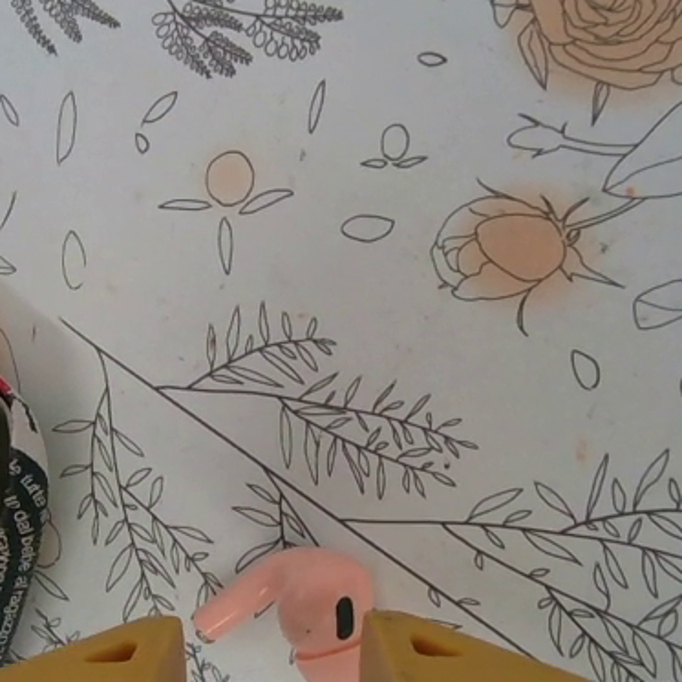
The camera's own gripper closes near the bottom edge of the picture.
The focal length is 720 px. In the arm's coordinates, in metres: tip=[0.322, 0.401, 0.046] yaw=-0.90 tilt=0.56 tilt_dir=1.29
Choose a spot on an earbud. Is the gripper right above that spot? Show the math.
Earbud: at (317, 589)
Spot straight below the gripper: (322, 600)
Error right in the picture ≈ -0.001 m
Error up in the picture ≈ 0.002 m
Picture right, in the arm's axes = (cos(yaw), sin(yaw)) = (cos(-0.90), sin(-0.90)) = (0.622, -0.783)
Picture up, in the arm's axes = (-sin(yaw), cos(yaw)) = (0.783, 0.622)
Move = error right × picture right + error up × picture up = -0.001 × (0.622, -0.783) + 0.002 × (0.783, 0.622) = (0.001, 0.002) m
New position = tip + move = (0.322, 0.401) + (0.001, 0.002) = (0.323, 0.403) m
Length of the move = √(0.001² + 0.002²) = 0.002 m
Lined up (within 0.02 m)? 0.002 < 0.02, so yes
